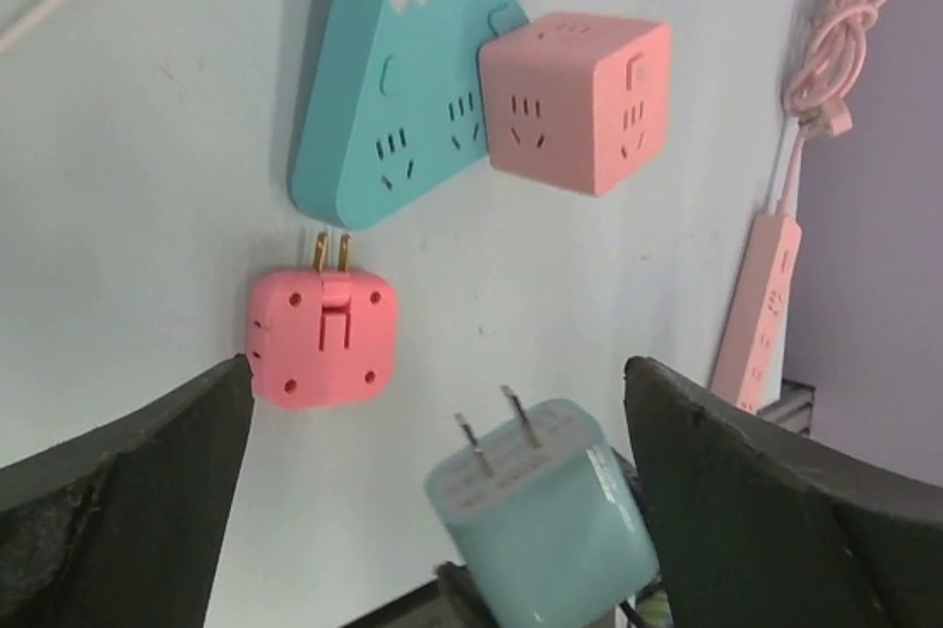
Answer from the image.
Right now, the charger near (534, 505) is 4 cm from the gripper tips.
The sideways correction needed to align the end effector with the pink adapter near (577, 82) is 5 cm to the right.
Along the tool axis, the pink adapter near (577, 82) sits beyond the tool tip by 15 cm.
